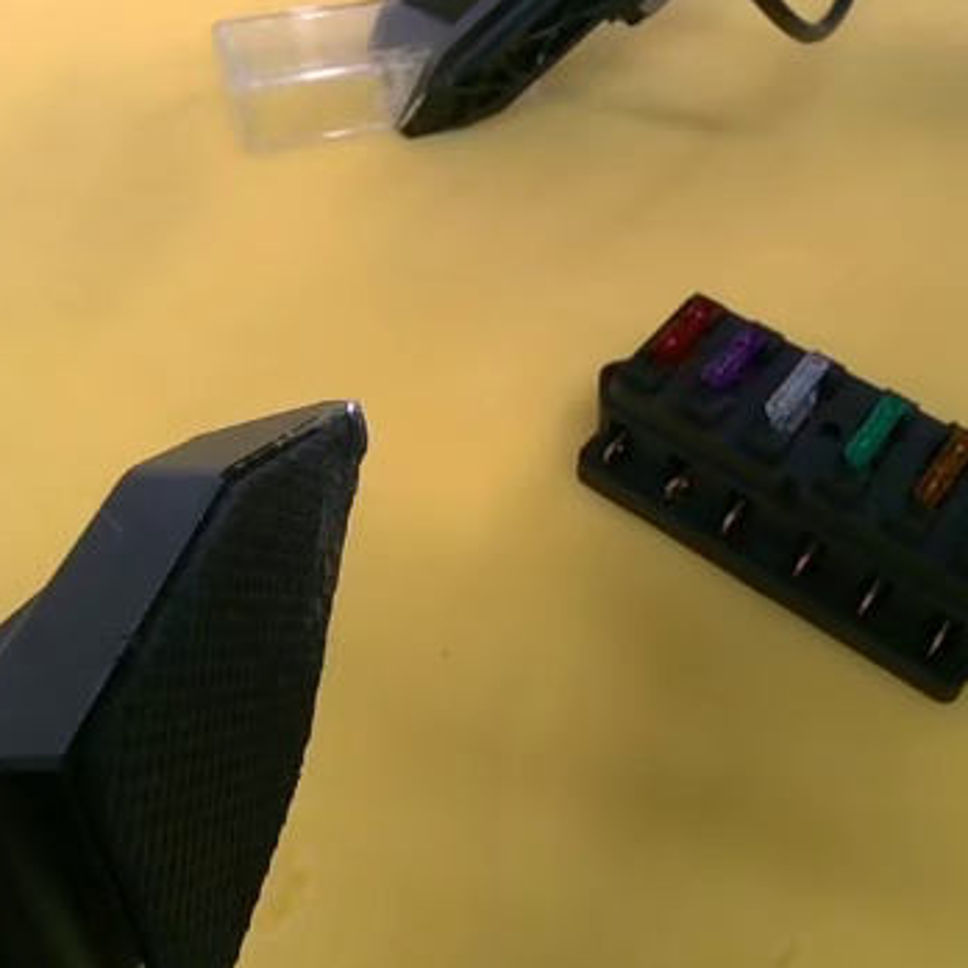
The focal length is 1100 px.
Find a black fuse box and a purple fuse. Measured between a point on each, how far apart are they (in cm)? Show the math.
Black fuse box: at (866, 513), depth: about 21.4 cm
Purple fuse: at (749, 346), depth: about 24.1 cm
Gap in the image plane: about 3.8 cm
Depth gap = 24.1 - 21.4 = 2.7 cm
Total distance = sqrt(gap in the image plane^2 + depth gap^2) = sqrt(3.8^2 + 2.7^2) = 4.7 cm
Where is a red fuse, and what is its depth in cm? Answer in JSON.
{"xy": [699, 312], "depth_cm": 24.9}
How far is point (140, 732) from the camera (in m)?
0.061
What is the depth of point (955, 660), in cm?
21.1
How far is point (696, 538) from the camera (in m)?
0.232
